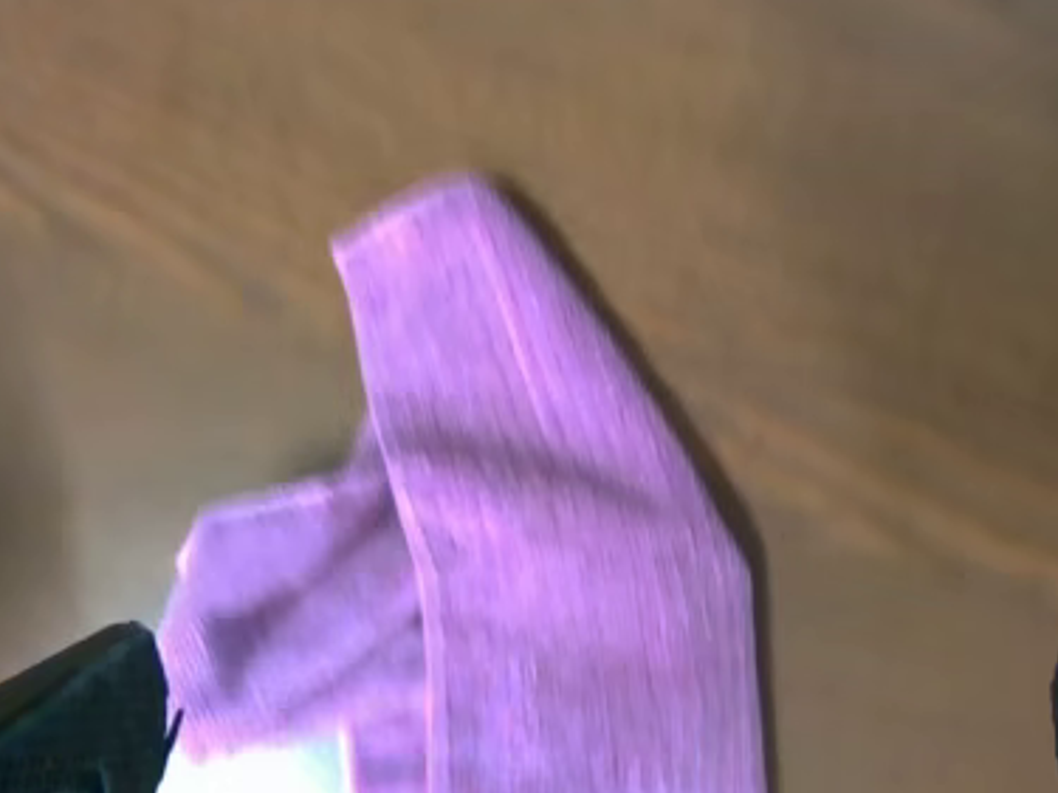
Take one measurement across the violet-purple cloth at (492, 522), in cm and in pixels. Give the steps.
Physical span ~ 19.5 cm
Endpoints: (198, 522), (720, 522)
Span in the image = 720 - 198 = 522 px
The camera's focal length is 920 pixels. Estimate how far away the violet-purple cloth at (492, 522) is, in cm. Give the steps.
Distance from the camera = focal length * physical span / span in the image = 920 * 19.5 / 522 = 34.4 cm
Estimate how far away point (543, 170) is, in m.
0.377
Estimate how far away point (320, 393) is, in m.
0.357
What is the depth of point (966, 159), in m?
0.374
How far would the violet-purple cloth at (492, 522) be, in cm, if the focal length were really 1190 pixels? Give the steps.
Distance from the camera = focal length * physical span / span in the image = 1190 * 19.5 / 522 = 44.5 cm
